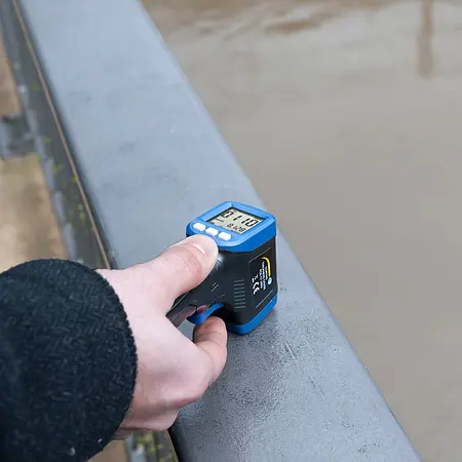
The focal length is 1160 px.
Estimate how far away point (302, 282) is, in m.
0.662
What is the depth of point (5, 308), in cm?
51.4
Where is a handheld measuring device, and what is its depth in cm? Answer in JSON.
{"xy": [234, 269], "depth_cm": 61.5}
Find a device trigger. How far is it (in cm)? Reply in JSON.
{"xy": [204, 314], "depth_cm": 61.3}
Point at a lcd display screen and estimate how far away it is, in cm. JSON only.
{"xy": [235, 220], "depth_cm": 63.0}
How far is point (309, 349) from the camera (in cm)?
61.5
